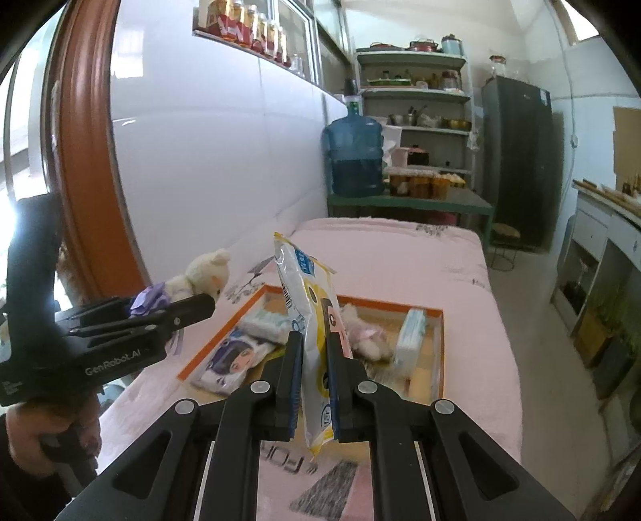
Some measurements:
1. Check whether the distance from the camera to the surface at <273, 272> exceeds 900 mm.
No
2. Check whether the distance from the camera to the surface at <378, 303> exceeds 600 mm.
No
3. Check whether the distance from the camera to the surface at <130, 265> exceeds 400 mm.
No
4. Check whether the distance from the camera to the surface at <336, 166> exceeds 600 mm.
Yes
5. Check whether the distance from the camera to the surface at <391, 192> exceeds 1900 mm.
No
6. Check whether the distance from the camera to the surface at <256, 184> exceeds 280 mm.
Yes
